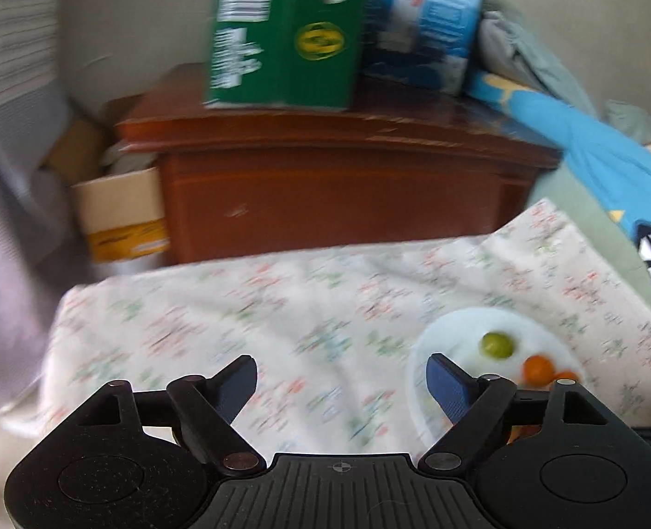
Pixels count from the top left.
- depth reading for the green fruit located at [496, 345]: 28.7 cm
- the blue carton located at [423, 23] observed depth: 42.2 cm
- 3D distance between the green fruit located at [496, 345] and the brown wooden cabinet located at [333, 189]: 21.6 cm
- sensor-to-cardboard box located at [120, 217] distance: 40.2 cm
